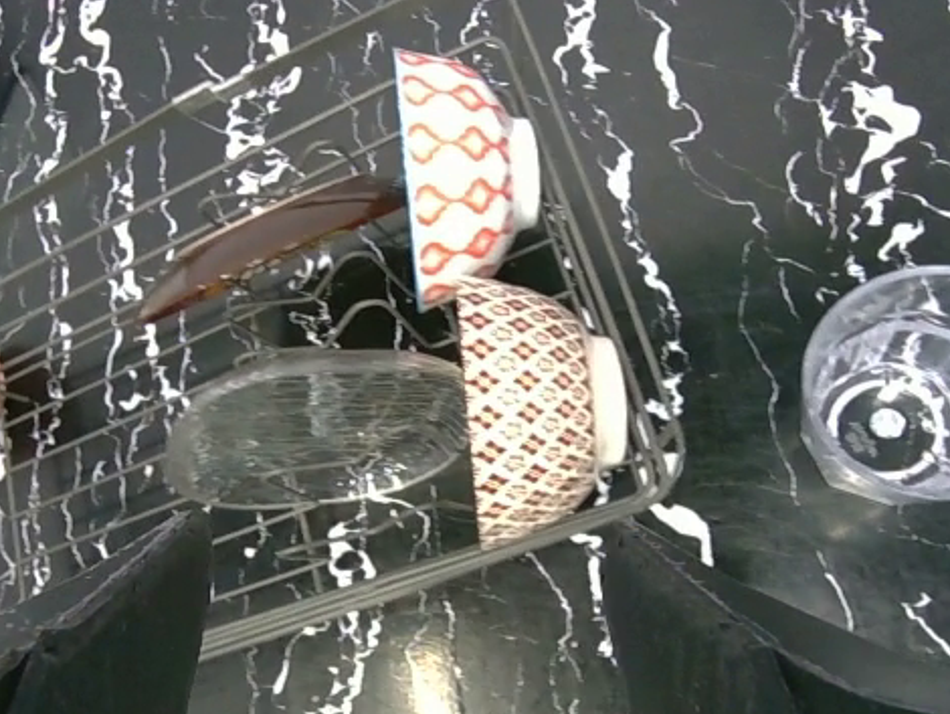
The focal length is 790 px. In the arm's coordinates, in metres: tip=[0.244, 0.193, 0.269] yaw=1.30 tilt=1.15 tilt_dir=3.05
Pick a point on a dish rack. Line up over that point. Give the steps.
Dish rack: pixel (57, 484)
Spot straight below the gripper: (609, 596)
Error right in the picture ≈ -0.345 m
Error up in the picture ≈ 0.079 m
Picture right, in the arm's axes = (cos(yaw), sin(yaw)) = (cos(1.30), sin(1.30)) = (0.267, 0.964)
Picture up, in the arm's axes = (-sin(yaw), cos(yaw)) = (-0.964, 0.267)
Move = error right × picture right + error up × picture up = -0.345 × (0.267, 0.964) + 0.079 × (-0.964, 0.267) = (-0.168, -0.311) m
New position = tip + move = (0.244, 0.193) + (-0.168, -0.311) = (0.076, -0.118) m
Length of the move = √((-0.168)² + (-0.311)²) = 0.353 m
Lined up before the move (within 0.02 m)? 0.353 ≥ 0.02, so no
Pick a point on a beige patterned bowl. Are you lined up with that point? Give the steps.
Beige patterned bowl: pixel (546, 399)
Spot straight below the gripper: (609, 596)
Error right in the picture ≈ 0.001 m
Error up in the picture ≈ 0.064 m
Picture right, in the arm's axes = (cos(yaw), sin(yaw)) = (cos(1.30), sin(1.30)) = (0.267, 0.964)
Picture up, in the arm's axes = (-sin(yaw), cos(yaw)) = (-0.964, 0.267)
Move = error right × picture right + error up × picture up = 0.001 × (0.267, 0.964) + 0.064 × (-0.964, 0.267) = (-0.061, 0.018) m
New position = tip + move = (0.244, 0.193) + (-0.061, 0.018) = (0.183, 0.211) m
Length of the move = √((-0.061)² + 0.018²) = 0.064 m
Lined up (within 0.02 m)? 0.064 ≥ 0.02, so no
